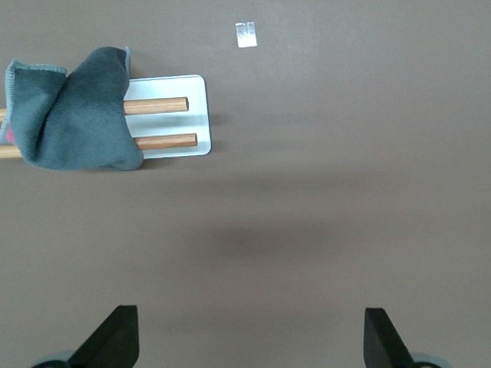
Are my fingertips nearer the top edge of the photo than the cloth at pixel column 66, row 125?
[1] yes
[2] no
2
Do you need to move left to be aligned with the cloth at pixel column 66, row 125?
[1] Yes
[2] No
1
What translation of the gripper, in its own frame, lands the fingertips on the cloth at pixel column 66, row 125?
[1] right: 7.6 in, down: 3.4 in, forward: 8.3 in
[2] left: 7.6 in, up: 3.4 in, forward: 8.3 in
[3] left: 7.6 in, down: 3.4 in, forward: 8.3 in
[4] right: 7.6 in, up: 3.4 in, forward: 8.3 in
2
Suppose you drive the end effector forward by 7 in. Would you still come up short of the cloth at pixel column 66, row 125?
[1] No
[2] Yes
2
